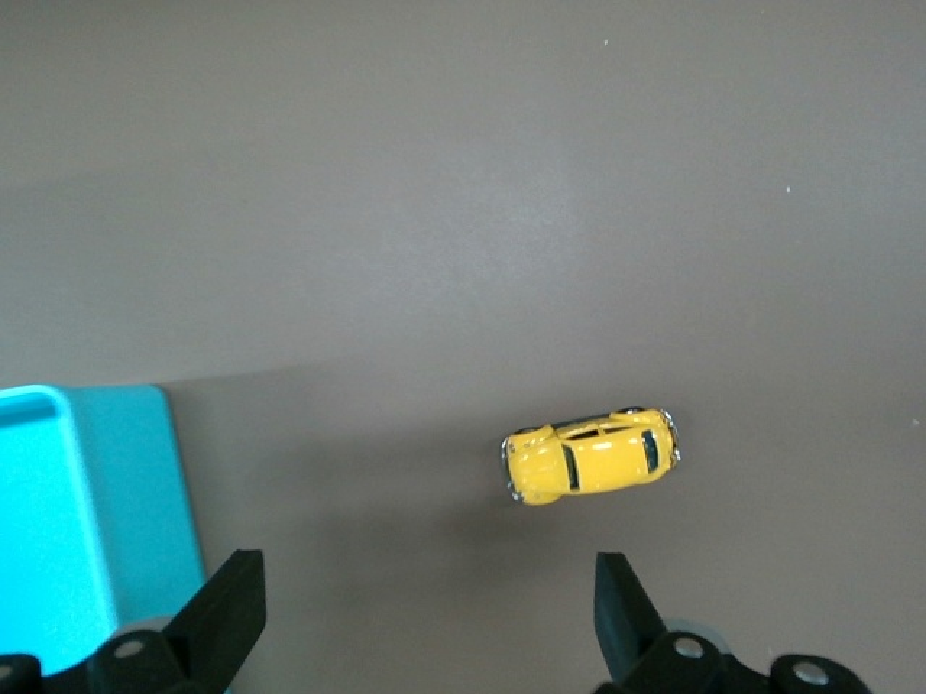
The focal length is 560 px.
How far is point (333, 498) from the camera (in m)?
0.38
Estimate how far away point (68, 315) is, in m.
0.37
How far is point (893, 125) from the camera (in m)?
0.35
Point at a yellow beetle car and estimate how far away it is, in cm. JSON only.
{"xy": [593, 456], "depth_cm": 33.6}
